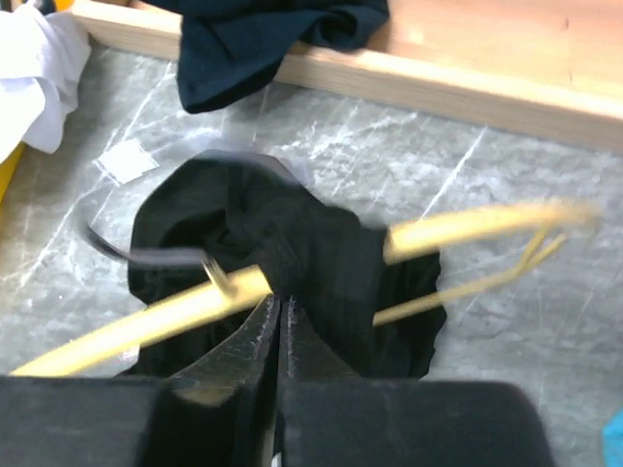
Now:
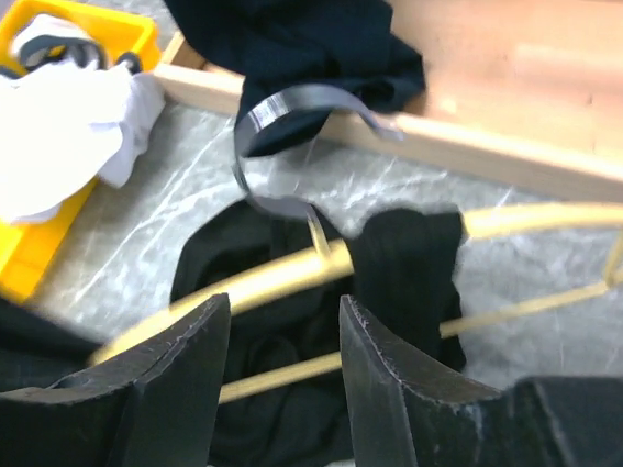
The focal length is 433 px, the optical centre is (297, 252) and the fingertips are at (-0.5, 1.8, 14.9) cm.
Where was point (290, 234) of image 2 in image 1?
[248, 196]
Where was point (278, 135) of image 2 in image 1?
[226, 85]
